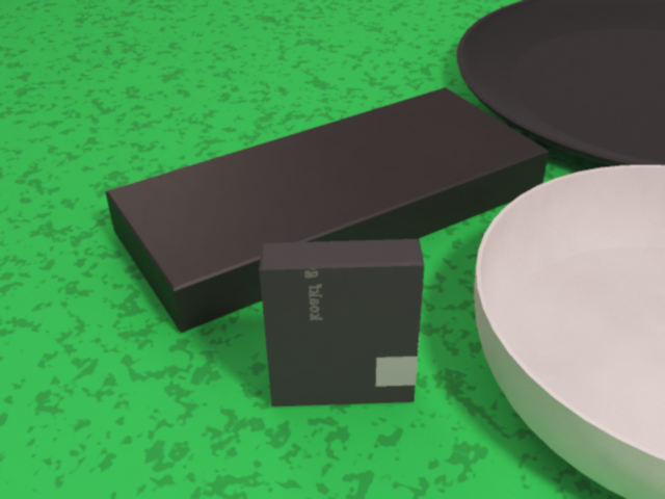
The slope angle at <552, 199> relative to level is 86 deg.
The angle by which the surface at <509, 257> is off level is 68 deg.
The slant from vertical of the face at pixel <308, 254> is 90 deg.
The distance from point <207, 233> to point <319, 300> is 3 inches.
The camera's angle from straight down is 52 deg.
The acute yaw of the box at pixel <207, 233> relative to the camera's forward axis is 59 deg.
